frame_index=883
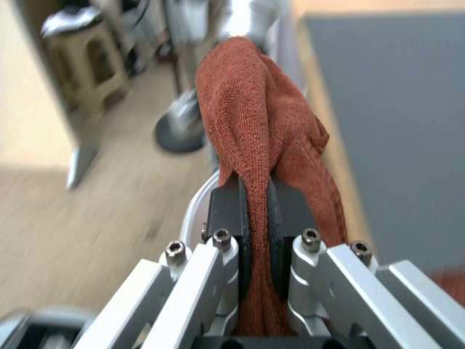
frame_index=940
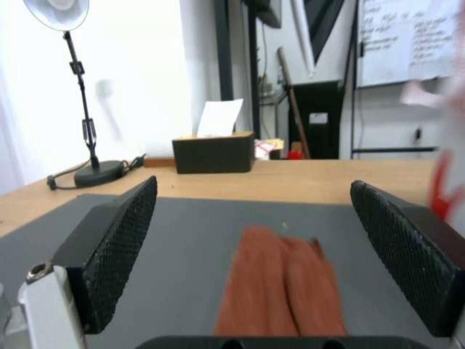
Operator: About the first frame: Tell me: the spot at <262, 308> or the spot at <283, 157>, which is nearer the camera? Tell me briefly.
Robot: the spot at <262, 308>
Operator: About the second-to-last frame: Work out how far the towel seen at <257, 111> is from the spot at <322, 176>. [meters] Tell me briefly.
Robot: It comes to 0.047 m.
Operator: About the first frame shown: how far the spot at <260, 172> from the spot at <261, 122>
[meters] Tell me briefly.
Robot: Just about 0.021 m.
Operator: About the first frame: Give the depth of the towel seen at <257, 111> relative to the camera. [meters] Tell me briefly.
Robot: The depth is 0.125 m.
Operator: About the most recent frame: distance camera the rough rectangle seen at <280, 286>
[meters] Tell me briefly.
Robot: Estimated at 0.270 m.
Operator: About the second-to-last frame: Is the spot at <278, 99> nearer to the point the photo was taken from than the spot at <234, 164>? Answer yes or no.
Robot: no
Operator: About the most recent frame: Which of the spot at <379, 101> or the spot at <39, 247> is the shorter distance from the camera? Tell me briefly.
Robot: The spot at <39, 247> is closer to the camera.
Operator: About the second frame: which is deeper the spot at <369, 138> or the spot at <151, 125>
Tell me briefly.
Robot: the spot at <369, 138>
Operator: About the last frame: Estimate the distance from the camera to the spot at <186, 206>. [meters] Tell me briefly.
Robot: Somewhere near 0.506 m.
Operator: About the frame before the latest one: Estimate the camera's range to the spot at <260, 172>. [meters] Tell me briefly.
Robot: Somewhere near 0.115 m.
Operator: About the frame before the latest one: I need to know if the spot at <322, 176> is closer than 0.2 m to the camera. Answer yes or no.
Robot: yes
